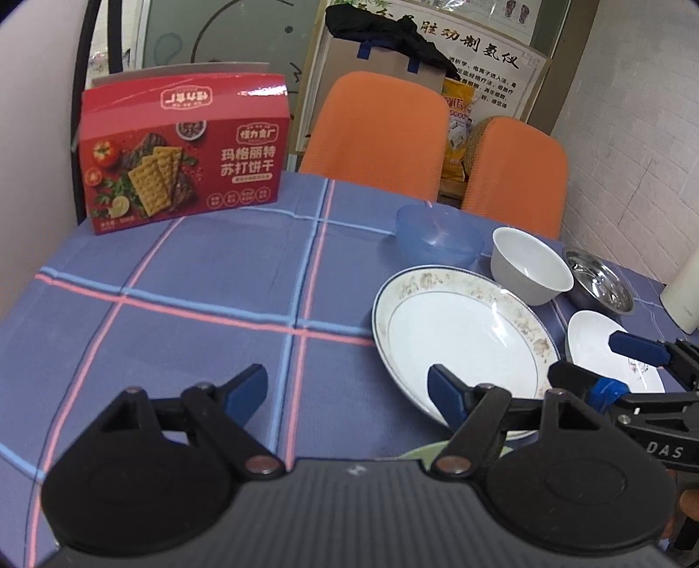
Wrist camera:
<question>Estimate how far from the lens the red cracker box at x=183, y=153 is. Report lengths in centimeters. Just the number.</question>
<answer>26.5</answer>
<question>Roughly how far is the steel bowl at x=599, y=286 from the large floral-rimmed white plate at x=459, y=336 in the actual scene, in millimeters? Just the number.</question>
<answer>296</answer>
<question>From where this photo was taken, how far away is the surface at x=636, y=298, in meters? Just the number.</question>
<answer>0.458</answer>
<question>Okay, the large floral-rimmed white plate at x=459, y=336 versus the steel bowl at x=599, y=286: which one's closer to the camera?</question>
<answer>large floral-rimmed white plate</answer>
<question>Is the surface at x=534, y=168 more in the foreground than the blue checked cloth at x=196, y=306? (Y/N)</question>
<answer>N</answer>
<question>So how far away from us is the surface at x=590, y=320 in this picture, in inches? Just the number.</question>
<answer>12.3</answer>
